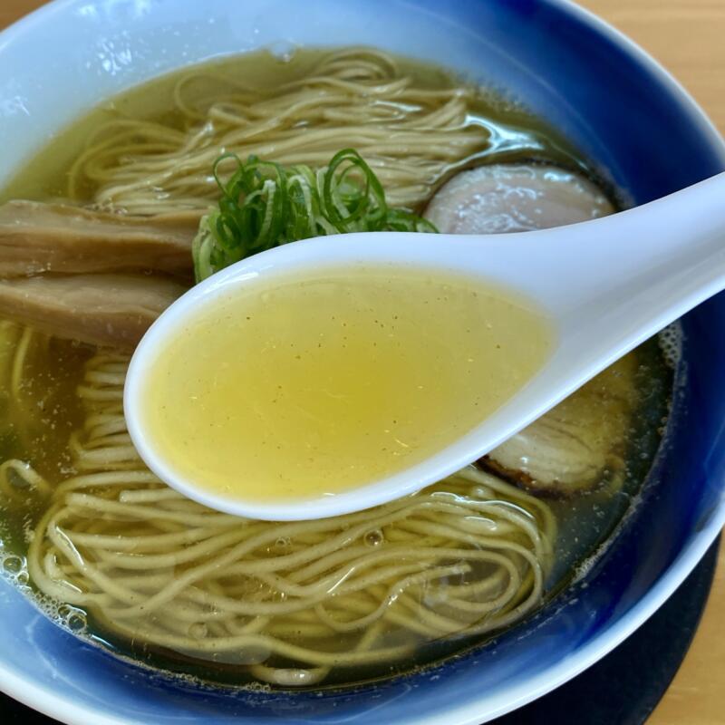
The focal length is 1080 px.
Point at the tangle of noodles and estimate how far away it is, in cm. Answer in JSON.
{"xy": [278, 566], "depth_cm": 24.2}
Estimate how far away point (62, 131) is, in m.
0.297
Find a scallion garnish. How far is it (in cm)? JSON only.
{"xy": [292, 208], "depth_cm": 25.2}
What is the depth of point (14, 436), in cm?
25.6
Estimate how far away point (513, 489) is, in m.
0.251
